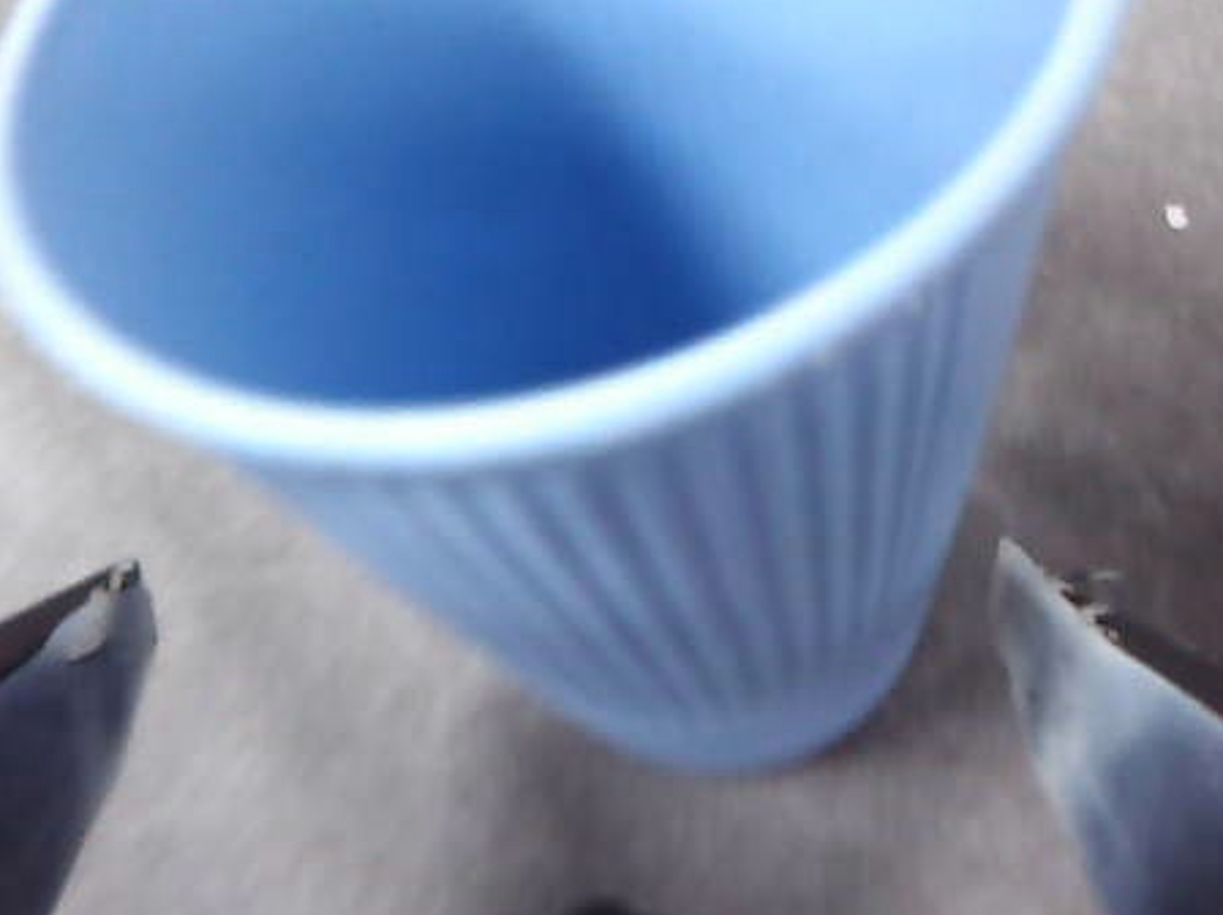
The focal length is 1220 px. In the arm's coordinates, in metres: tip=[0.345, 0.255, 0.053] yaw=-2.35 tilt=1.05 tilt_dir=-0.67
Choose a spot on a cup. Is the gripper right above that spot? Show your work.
Cup: at (524, 132)
Spot straight below the gripper: (632, 726)
Error right in the picture ~ -0.002 m
Error up in the picture ~ 0.045 m
Picture right, in the arm's axes = (cos(yaw), sin(yaw)) = (cos(-2.35), sin(-2.35)) = (-0.703, -0.711)
Picture up, in the arm's axes = (-sin(yaw), cos(yaw)) = (0.711, -0.703)
Move = error right * picture right + error up * picture up = -0.002 * (-0.703, -0.711) + 0.045 * (0.711, -0.703) = (0.033, -0.030) m
Target = tip + move = (0.345, 0.255) + (0.033, -0.030) = (0.378, 0.225) m
Distance to move = sqrt(0.033**2 + (-0.030)**2) = 0.045 m
Lined up (within 0.02 m)? 0.045 >= 0.02, so no
